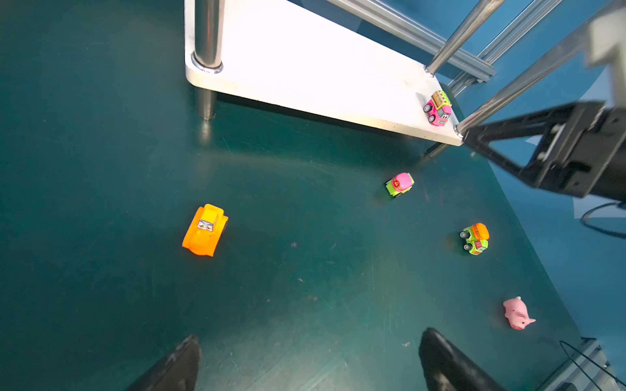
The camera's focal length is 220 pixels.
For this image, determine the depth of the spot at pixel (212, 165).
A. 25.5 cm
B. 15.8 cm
A
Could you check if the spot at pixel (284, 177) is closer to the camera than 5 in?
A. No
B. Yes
A
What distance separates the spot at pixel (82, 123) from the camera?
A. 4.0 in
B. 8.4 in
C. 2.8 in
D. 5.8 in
B
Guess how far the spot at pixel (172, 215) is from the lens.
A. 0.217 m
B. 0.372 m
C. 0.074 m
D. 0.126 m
A
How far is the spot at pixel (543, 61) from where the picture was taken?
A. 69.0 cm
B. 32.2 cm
B
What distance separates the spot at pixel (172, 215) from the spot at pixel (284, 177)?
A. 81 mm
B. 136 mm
B
